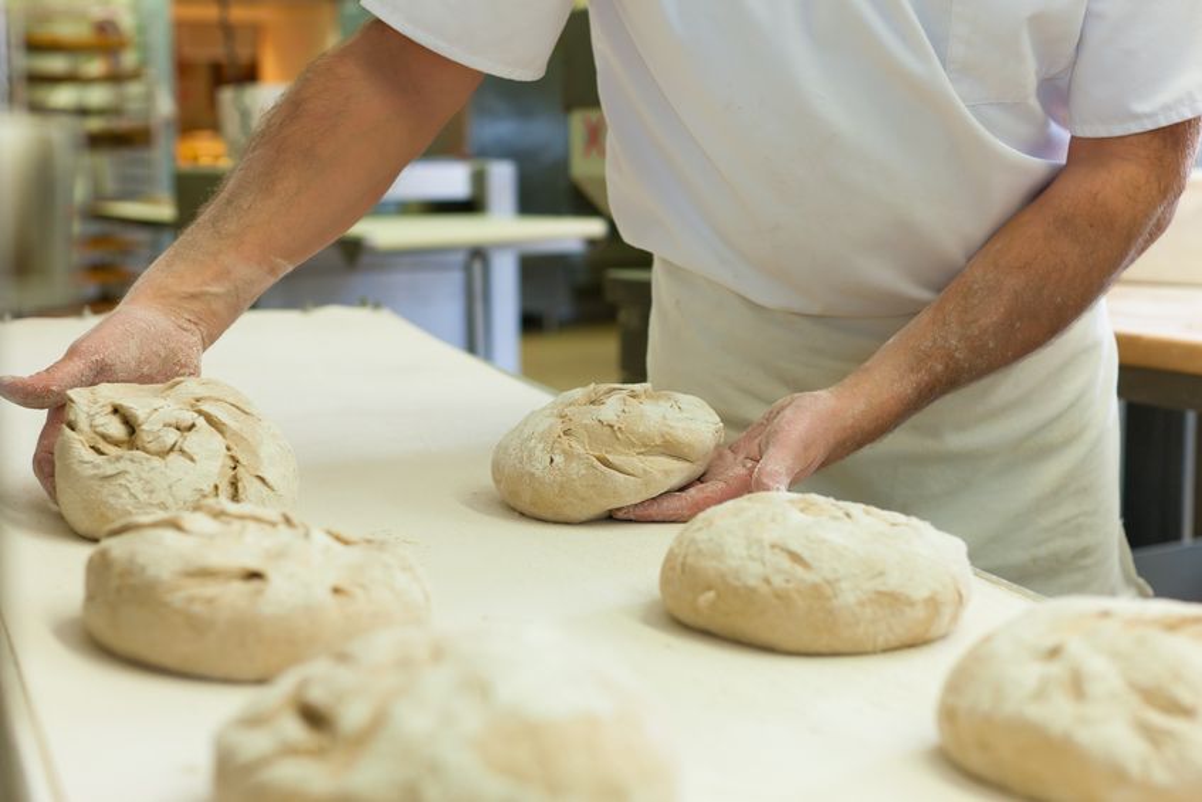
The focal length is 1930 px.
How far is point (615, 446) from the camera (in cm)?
157.8
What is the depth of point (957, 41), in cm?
176.7
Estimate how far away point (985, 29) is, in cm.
175.3
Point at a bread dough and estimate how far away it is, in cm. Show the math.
Position in the image: (240, 591)
Edges: (87, 594), (425, 588)
Size in pixels = √((425 - 87)² + (594 - 588)²) = 338 px
Physical size ≈ 22.6 cm
Distance from the camera = focal length × physical size / size in pixels = 1930 × 22.6 / 338 = 129.0 cm
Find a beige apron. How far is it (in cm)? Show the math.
Position in the image: (945, 452)
Edges: (652, 311), (1116, 507)
Size in pixels = √((1116 - 652)² + (507 - 311)²) = 504 px
Physical size ≈ 49.8 cm
Distance from the camera = focal length × physical size / size in pixels = 1930 × 49.8 / 504 = 190.7 cm
